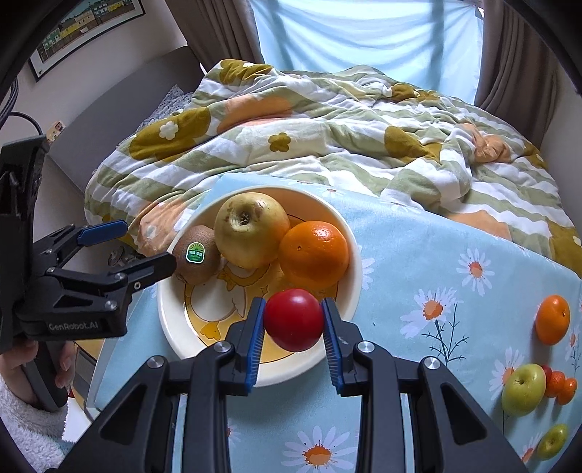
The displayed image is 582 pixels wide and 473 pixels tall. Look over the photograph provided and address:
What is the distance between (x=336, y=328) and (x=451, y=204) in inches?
19.07

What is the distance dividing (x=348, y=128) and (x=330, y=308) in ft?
1.970

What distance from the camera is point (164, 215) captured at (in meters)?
0.579

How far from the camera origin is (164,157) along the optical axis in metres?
0.664

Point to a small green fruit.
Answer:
[553,441]

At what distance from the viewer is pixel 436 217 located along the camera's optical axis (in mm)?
224

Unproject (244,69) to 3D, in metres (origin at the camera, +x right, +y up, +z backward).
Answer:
(-0.191, 0.739, -0.687)

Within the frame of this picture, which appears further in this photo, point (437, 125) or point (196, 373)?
point (437, 125)

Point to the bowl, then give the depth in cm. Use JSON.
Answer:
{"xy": [355, 255], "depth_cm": 17.9}

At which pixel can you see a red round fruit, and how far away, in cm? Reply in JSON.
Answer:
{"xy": [295, 324], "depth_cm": 9.7}

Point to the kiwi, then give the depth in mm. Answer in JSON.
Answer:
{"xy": [196, 255], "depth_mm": 204}

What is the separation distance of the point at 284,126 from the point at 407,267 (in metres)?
0.565

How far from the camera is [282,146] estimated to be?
1.920ft

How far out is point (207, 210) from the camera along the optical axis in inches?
9.41

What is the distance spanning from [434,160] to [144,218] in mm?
850

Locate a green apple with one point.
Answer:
(524, 389)

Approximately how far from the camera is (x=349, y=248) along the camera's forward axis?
18.4 centimetres

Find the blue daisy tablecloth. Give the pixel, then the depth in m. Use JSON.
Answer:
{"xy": [418, 255], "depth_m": 0.203}

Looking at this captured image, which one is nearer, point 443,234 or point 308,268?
point 308,268

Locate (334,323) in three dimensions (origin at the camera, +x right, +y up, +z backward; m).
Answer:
(0.019, -0.032, -0.091)

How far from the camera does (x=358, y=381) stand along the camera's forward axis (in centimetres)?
6.3

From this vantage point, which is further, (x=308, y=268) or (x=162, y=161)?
(x=162, y=161)

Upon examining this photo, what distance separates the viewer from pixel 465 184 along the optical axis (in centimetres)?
40.0
